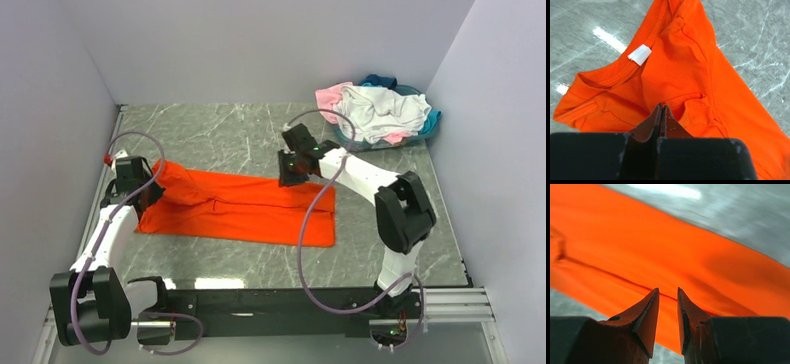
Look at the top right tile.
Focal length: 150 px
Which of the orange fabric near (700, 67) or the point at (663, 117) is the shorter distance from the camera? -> point at (663, 117)
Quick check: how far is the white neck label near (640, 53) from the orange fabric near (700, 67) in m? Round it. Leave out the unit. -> 0.10
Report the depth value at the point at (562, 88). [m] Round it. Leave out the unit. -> 0.19
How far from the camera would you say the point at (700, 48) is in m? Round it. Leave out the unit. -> 0.23
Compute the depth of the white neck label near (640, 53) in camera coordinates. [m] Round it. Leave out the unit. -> 0.19
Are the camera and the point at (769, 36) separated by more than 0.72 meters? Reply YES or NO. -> NO
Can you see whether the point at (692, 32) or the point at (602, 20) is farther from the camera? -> point at (692, 32)
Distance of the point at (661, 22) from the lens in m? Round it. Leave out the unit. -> 0.21
